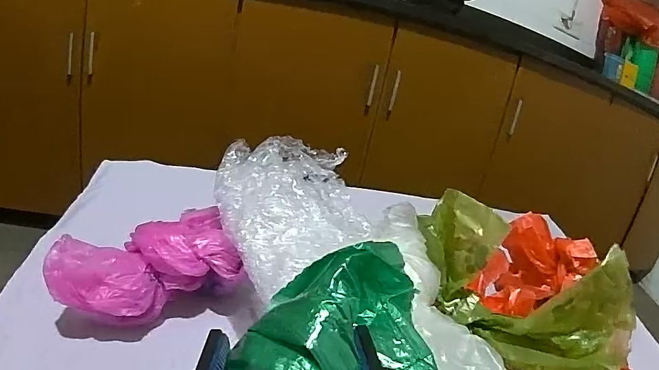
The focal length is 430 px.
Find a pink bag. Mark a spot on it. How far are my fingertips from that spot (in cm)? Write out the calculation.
Where the fingertips would meet: at (289, 344), depth ≈ 13.1 cm
Pink bag: at (125, 287), depth ≈ 22.6 cm
Forward = object depth − fingertip depth = 22.6 − 13.1 = 9.5 cm
Right of the fingertips ≈ -9.3 cm
Down from the fingertips ≈ -0.5 cm
Straight-line distance = √(forward² + right² + down²) = √(9.5² + (-9.3)² + (-0.5)²) = 13.3 cm
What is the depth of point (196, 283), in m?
0.257
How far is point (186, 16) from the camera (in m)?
0.884
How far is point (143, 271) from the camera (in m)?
0.239
